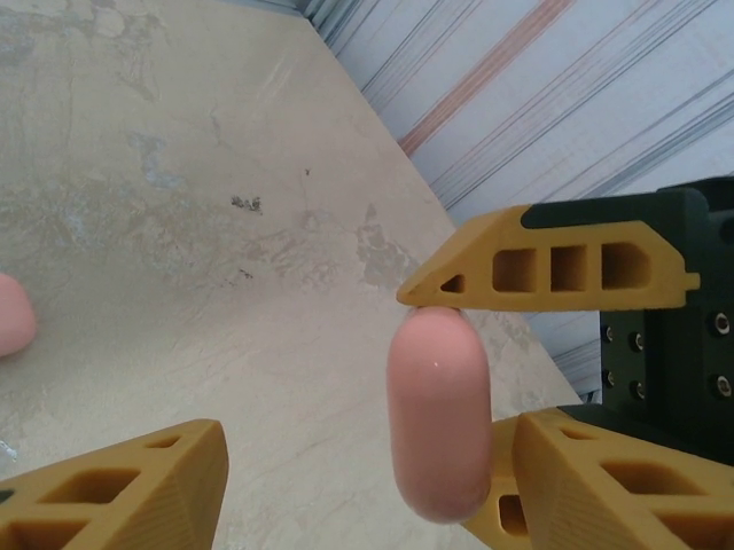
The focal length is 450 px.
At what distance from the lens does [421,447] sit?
8.5cm

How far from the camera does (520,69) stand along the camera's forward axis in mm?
597

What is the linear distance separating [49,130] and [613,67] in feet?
1.95

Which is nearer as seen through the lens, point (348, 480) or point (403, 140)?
point (348, 480)

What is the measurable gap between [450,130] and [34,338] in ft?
1.92

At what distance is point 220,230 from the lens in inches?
14.26

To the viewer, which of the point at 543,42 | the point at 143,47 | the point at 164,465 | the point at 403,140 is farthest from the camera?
the point at 403,140

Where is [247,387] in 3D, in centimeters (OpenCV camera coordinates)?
(-8.0, 8.0, 30.8)

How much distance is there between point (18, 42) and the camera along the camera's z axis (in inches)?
12.95

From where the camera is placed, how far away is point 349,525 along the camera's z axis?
305 mm

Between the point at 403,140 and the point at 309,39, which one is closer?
the point at 309,39

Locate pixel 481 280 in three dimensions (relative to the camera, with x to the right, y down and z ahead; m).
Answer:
(0.029, 0.002, 0.109)

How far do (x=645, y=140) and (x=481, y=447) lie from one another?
23.51 inches

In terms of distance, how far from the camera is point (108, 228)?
0.989 ft

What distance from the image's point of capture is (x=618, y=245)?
104 millimetres

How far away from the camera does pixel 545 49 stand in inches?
22.62

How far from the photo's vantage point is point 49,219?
0.916 feet

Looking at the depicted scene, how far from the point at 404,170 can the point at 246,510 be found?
470 mm

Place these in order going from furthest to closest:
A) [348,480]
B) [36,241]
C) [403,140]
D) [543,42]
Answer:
1. [403,140]
2. [543,42]
3. [348,480]
4. [36,241]

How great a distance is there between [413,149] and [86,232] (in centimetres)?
52.4

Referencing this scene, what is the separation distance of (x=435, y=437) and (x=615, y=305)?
5.3 centimetres

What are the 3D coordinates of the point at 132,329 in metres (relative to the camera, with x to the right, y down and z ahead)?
(-0.144, 0.036, 0.278)

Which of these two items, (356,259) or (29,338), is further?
(356,259)
